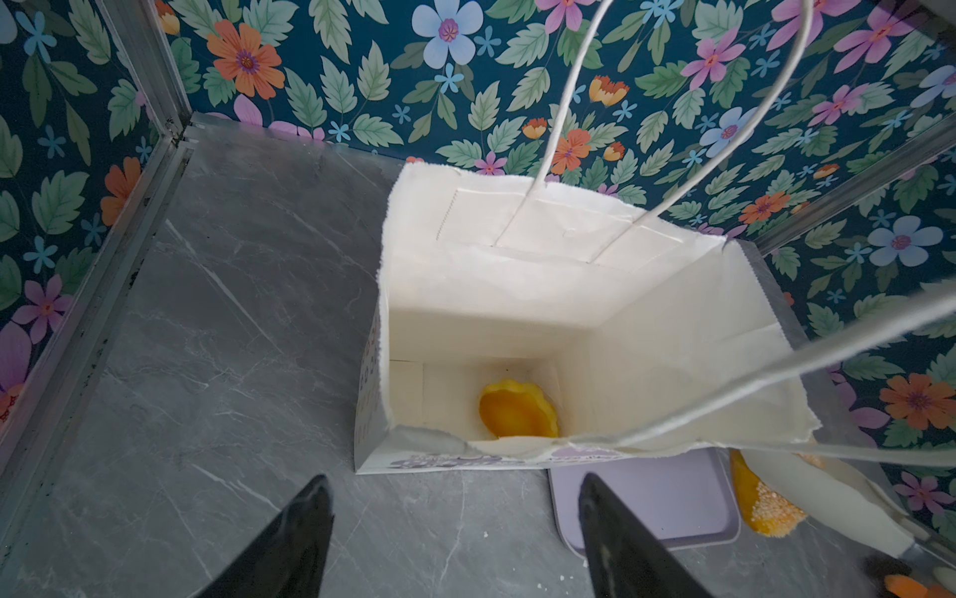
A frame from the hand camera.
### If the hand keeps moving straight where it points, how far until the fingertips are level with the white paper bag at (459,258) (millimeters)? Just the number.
144

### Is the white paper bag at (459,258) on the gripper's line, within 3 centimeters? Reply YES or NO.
YES

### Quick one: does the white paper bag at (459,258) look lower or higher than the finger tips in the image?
higher

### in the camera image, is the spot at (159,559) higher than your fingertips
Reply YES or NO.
NO

